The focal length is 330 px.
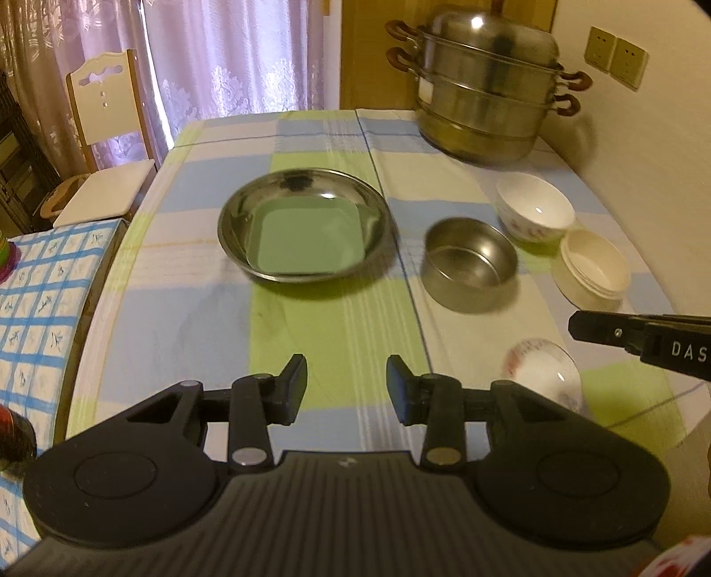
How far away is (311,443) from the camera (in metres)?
0.265

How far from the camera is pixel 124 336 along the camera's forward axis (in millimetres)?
317

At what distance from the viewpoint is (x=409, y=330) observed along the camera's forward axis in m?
0.343

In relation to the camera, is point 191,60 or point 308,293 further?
point 191,60

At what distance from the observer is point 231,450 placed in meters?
0.061

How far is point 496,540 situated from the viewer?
36mm

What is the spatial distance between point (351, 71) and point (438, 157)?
0.289 meters

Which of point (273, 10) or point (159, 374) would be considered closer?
point (159, 374)

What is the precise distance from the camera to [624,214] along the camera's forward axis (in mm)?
470

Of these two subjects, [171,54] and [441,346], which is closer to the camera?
[441,346]

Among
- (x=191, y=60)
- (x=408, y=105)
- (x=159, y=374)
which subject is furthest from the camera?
(x=191, y=60)

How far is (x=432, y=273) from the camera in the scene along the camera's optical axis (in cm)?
34.8

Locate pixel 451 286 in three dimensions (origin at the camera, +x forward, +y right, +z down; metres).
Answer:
(0.333, 0.109, 0.005)

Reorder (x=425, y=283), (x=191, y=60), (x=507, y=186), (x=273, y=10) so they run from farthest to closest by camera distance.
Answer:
(x=191, y=60) > (x=273, y=10) > (x=507, y=186) > (x=425, y=283)

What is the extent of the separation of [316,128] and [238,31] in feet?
3.459

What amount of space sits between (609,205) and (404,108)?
20.22 inches

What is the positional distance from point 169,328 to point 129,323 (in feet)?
0.195

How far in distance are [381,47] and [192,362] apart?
2.251ft

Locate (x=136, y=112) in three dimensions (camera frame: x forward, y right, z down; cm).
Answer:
(104.5, -87.2, -70.4)

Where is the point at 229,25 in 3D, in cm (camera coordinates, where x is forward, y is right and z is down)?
(109.7, -52.6, -115.8)

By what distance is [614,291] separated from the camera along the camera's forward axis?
315 millimetres

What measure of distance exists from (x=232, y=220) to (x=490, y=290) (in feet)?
1.040

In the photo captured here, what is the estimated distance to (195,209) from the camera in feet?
1.496
